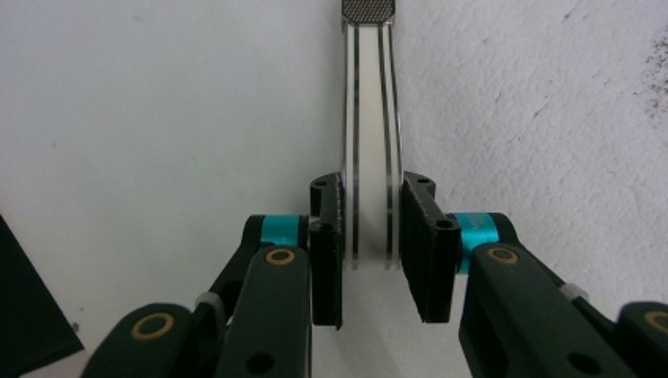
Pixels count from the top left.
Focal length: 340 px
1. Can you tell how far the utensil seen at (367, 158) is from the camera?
Roughly 9.1 cm from the viewpoint.
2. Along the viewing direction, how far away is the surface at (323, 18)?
I'd say 11.3 cm.
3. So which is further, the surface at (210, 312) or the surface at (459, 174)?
The surface at (459, 174) lies farther out.
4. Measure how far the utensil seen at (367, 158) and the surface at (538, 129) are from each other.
Looks like 6.4 cm.
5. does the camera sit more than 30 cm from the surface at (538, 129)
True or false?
False.
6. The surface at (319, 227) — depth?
Approximately 7.3 cm.
